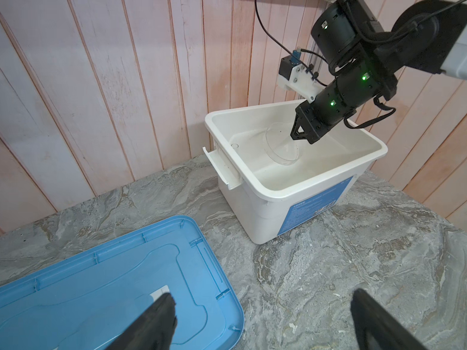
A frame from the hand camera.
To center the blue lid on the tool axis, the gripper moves 28.8 cm to the left and 19.3 cm down.
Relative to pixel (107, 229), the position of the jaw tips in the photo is lower.
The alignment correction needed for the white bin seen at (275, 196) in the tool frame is 2.1 cm to the right and 4.9 cm down.
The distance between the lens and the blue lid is 28.7 cm.
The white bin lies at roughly 27.8 cm from the camera.
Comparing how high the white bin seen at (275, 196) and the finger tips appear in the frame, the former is higher.
